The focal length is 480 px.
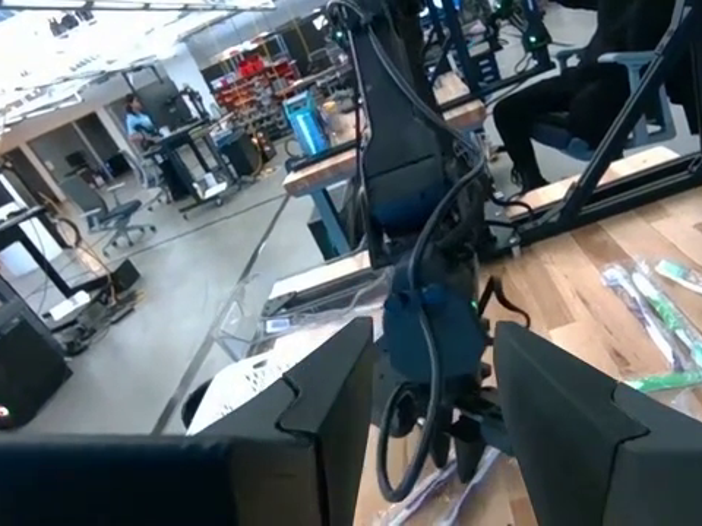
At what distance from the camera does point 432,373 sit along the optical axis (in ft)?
0.97

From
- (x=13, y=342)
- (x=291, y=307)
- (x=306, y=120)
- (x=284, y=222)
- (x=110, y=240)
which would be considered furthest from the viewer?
(x=110, y=240)

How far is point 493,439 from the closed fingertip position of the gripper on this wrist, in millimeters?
278

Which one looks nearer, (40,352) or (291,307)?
(291,307)

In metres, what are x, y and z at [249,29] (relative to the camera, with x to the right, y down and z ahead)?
(-1.256, -2.919, 6.058)

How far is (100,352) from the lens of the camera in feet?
13.28

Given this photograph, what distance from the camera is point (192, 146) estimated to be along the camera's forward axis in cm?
646.4

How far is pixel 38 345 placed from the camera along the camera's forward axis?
363.7cm

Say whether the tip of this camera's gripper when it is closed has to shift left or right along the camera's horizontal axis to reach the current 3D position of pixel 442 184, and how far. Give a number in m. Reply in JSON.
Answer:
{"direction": "right", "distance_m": 0.048}

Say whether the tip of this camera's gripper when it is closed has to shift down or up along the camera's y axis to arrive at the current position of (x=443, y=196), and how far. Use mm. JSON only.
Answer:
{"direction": "up", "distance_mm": 69}

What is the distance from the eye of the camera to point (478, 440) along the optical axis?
1.244 feet

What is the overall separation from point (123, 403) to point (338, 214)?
199.4 cm

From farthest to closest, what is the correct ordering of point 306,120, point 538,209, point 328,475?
point 306,120 > point 538,209 > point 328,475

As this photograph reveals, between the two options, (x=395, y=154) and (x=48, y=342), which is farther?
(x=48, y=342)

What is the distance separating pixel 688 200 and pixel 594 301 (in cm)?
26.1

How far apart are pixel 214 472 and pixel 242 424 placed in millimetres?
28

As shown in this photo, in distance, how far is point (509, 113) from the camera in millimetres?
2403

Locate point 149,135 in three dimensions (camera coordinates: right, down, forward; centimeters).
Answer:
(-253.0, -162.2, 624.7)

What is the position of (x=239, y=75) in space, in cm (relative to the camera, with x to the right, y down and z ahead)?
(-141.8, -241.2, 623.3)

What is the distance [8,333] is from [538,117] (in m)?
3.74

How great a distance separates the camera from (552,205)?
2.540 feet

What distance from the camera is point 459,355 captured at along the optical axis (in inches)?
11.67

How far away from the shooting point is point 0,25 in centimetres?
531.6

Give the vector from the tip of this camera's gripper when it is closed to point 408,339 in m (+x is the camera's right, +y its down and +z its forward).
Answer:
(0.018, 0.030, 0.196)

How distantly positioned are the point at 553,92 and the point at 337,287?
1.93m

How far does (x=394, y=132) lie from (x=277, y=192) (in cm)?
591.6
